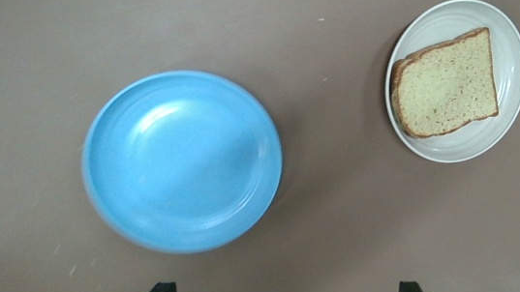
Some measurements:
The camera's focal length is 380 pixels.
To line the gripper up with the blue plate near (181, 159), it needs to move 13.4 cm to the left.
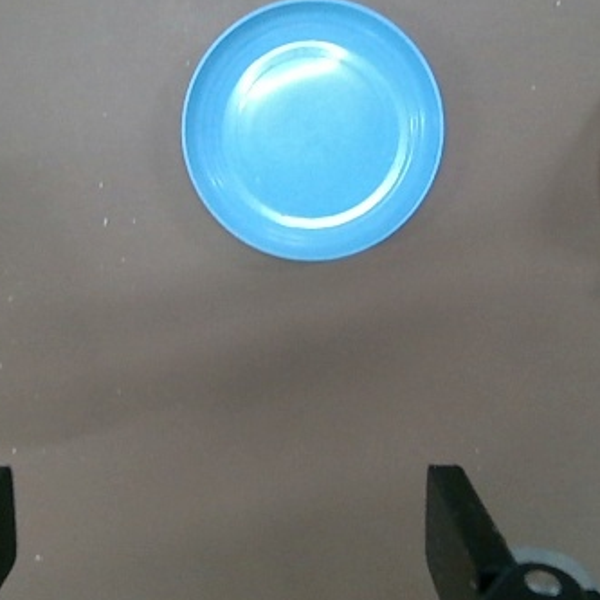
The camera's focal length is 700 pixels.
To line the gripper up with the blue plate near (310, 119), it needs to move 4.3 cm to the right.
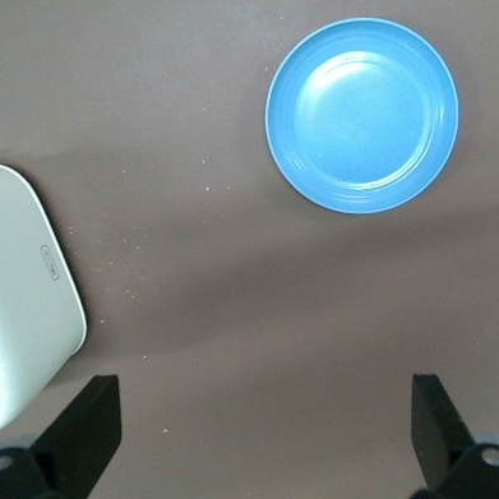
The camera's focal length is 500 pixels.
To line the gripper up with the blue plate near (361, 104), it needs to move 7.5 cm to the right.
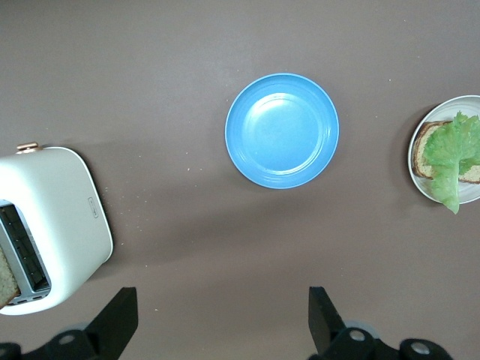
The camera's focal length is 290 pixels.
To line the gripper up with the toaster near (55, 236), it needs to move 24.8 cm to the left.
